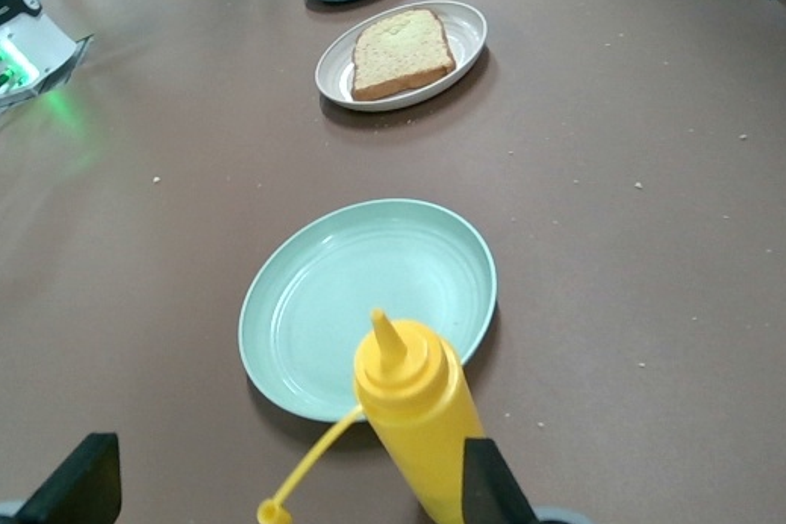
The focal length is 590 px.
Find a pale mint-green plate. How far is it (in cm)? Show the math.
Position in the image: (408, 258)
Edge pixels: (242, 358), (487, 246)
Apparent size = sqrt((487 - 242)**2 + (358 - 246)**2) = 269 px
Physical size ~ 19.8 cm
Distance = focal length * physical size / apparent size = 590 * 19.8 / 269 = 43.4 cm
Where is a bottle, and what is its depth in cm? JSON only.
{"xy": [411, 382], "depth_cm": 23.0}
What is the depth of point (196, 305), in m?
0.529
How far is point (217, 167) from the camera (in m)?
0.672
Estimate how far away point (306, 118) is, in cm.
67.7
